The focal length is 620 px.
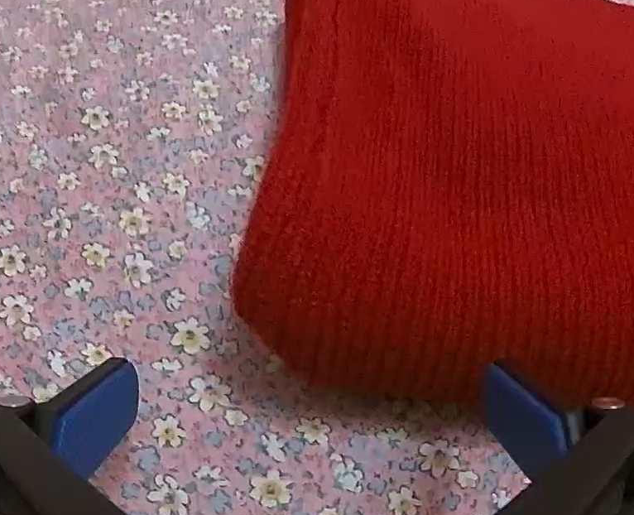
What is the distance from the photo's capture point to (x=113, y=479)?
164 millimetres

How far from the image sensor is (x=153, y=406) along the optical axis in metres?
0.175

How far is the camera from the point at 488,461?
0.176 metres

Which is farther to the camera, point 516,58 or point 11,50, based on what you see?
point 11,50

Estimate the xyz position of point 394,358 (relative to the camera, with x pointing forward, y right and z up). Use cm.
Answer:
(16.4, 2.1, -2.7)

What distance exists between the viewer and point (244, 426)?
176 millimetres

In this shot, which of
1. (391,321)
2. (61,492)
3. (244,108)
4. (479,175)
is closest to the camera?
(61,492)

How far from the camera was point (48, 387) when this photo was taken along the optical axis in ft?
0.569

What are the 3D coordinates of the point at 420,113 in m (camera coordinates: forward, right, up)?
(0.198, 0.034, 0.047)

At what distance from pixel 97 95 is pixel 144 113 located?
2.4 cm

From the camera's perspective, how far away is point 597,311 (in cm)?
15.6

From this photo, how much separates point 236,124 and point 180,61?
0.147ft

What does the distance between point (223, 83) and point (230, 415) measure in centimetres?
13.8

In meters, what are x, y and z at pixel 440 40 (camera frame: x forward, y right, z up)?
(0.216, 0.046, 0.080)

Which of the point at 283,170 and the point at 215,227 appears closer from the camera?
the point at 283,170

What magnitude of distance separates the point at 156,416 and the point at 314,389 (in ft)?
0.157

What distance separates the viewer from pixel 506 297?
159mm

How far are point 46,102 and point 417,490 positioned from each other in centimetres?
20.5

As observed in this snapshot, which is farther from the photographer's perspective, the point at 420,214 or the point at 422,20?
the point at 422,20

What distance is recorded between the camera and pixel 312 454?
17.4 centimetres

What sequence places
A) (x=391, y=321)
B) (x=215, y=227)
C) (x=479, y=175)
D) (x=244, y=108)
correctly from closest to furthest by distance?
(x=391, y=321) < (x=479, y=175) < (x=215, y=227) < (x=244, y=108)

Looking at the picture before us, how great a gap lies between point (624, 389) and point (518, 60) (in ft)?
0.421

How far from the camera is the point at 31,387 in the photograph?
17.3cm
